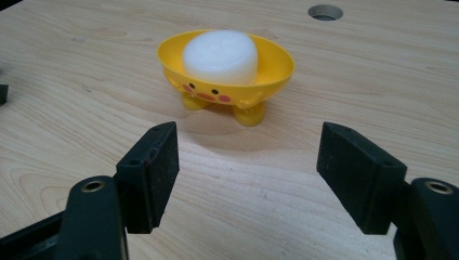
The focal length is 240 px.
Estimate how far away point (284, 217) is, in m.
0.17
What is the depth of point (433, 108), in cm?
22.2
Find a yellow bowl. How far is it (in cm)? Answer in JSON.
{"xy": [202, 93], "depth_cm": 19.6}
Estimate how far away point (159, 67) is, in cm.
29.3
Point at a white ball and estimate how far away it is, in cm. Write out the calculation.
Pixel: (220, 55)
Endpoints: (183, 57), (257, 57)
Span in the image = 257 - 183 = 74 px
Actual span: about 6.2 cm
Distance = focal length * actual span / span in the image = 240 * 6.2 / 74 = 20.1 cm
